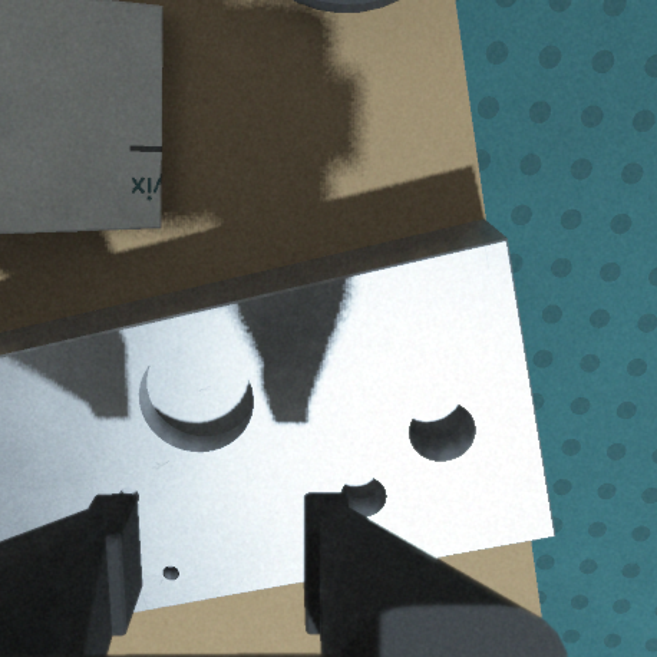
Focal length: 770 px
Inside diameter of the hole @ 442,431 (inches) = 0.6
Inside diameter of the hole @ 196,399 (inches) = 1.0
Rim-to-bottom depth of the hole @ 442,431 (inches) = 0.4
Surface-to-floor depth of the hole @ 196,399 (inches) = 0.3
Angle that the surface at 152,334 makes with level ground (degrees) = 0
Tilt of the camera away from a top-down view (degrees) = 17
